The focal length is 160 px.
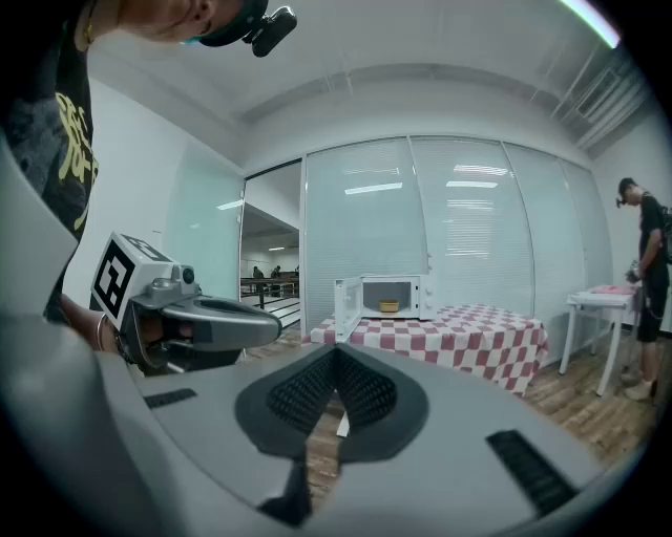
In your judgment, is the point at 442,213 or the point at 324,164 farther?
the point at 324,164

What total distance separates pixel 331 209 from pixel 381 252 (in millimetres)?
599

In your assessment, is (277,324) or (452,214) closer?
(277,324)

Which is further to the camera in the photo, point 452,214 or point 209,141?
point 209,141

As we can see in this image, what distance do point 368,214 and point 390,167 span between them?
513 mm

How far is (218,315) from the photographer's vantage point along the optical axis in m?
0.10

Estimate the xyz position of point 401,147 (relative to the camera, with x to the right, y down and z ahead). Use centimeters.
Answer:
(62.8, -114.5, 124.6)

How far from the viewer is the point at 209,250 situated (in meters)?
1.36

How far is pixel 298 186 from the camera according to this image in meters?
1.60

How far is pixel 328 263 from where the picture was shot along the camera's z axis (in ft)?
4.50

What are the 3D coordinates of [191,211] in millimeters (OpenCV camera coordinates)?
(-1384, -532, 1163)

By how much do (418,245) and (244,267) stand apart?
1.94 metres

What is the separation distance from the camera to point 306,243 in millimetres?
1442

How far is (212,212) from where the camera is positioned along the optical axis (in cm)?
138.6

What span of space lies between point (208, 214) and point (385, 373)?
6.378 ft

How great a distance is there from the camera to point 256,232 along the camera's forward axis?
1859 mm

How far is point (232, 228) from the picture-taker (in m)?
1.63

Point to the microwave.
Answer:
(390, 298)
